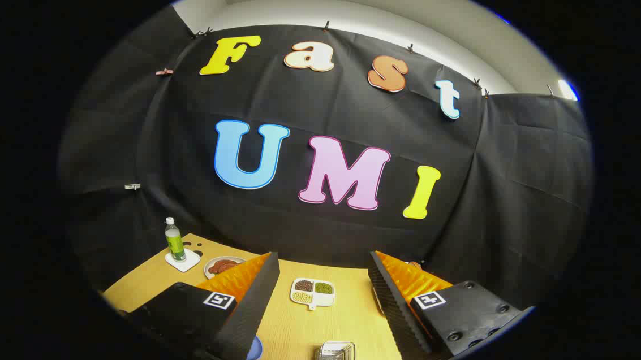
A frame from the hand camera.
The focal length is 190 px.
<question>Say how much deeper the spot at pixel (446, 272) sits than the spot at pixel (292, 109). Answer in a sentence.</question>
<answer>The spot at pixel (446, 272) sits deeper in the scene than the spot at pixel (292, 109), by 11.7 centimeters.</answer>
<question>Tell me the distance from the viewpoint to the bottle seen at (174, 240). Answer in a sentence.</question>
<answer>The range from the camera to the bottle seen at (174, 240) is 49.9 centimeters.</answer>
<question>At what distance from the camera does the spot at pixel (347, 153) appear? Answer in a sentence.</question>
<answer>The distance between the lens and the spot at pixel (347, 153) is 77.2 centimeters.</answer>
